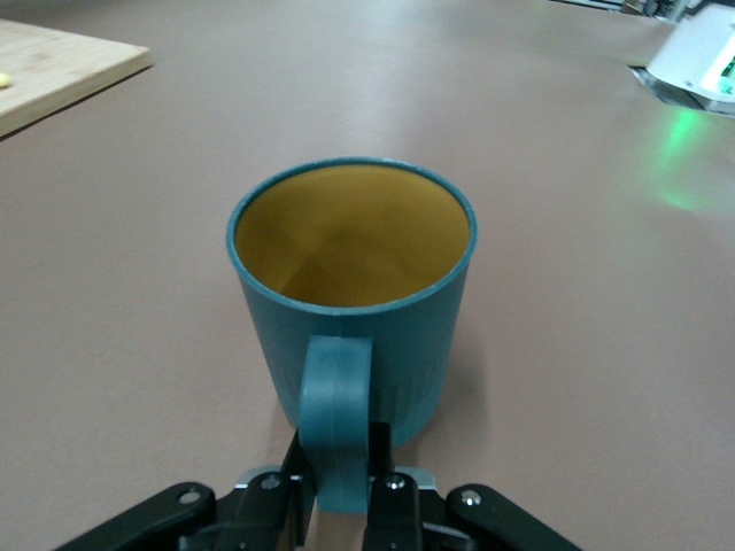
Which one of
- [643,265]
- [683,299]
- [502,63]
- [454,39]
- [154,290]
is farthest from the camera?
[454,39]

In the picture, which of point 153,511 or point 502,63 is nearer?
point 153,511

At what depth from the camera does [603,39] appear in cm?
92.1

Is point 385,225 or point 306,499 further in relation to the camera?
point 385,225

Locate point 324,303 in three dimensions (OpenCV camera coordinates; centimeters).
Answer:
(-2.2, 1.1, 20.6)

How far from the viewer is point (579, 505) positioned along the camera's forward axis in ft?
0.60

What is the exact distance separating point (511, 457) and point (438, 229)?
4.19 inches

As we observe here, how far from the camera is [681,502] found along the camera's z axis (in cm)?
18.8

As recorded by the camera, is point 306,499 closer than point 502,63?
Yes

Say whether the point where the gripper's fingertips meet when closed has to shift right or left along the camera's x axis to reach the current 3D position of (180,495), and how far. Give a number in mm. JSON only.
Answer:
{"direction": "left", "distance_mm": 36}

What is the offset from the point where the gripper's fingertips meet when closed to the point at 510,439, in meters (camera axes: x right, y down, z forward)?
(0.074, 0.010, 0.037)

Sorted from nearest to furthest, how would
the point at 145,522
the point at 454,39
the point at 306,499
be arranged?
1. the point at 145,522
2. the point at 306,499
3. the point at 454,39

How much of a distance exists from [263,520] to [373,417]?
2.61 inches

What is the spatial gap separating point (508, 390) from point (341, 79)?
1.480 feet

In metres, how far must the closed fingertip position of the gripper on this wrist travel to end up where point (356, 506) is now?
0.02

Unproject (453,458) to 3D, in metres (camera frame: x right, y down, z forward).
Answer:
(0.035, 0.077, 0.191)

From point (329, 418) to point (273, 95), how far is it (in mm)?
441

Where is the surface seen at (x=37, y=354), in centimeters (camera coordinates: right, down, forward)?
(-15.6, 3.4, 20.6)

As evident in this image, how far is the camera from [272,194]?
0.17 m

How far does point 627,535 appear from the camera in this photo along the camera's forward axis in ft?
0.57

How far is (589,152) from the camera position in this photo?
460mm

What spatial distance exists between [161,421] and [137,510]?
91 millimetres

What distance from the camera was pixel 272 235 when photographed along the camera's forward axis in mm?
172

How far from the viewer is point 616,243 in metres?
0.33

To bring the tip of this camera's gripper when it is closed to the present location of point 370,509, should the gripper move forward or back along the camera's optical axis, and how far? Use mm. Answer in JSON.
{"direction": "back", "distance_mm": 59}

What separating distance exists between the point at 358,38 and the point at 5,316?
25.29 inches

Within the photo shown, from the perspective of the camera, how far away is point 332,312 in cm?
12.4
